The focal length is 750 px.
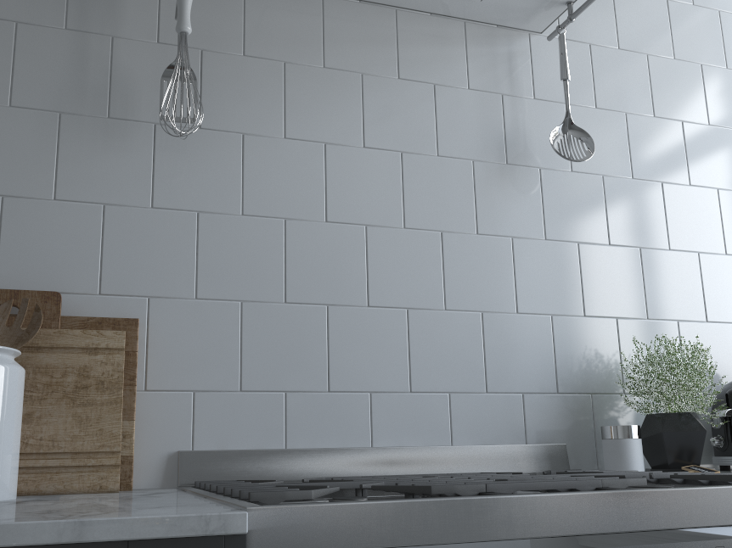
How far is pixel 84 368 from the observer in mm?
1195

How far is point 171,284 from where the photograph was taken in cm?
135

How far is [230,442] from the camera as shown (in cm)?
133

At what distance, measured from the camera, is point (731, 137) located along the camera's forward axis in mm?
1921

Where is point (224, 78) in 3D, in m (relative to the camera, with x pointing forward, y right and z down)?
(1.48, -0.28, -0.38)

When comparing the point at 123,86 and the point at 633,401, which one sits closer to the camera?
the point at 123,86

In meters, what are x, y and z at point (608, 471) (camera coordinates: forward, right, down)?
(1.35, 0.43, 0.35)

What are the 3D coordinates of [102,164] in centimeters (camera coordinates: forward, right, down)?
(136, -48, -20)

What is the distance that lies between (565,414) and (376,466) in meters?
0.44

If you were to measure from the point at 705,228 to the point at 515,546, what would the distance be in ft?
4.15

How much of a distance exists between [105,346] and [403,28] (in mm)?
936

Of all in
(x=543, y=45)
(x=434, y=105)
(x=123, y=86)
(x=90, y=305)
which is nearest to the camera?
(x=90, y=305)

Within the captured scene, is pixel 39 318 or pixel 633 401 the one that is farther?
pixel 633 401

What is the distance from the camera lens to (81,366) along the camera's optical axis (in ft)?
3.92

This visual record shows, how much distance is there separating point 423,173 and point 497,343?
0.39m

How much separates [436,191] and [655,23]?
804 millimetres

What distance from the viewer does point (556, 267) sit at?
5.41 ft

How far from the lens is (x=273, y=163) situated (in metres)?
1.48

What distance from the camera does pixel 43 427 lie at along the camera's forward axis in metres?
1.15

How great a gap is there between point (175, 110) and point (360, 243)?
432mm

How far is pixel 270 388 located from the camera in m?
1.37

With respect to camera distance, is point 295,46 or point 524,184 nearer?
point 295,46

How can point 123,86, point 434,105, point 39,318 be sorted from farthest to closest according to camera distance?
point 434,105 > point 123,86 > point 39,318
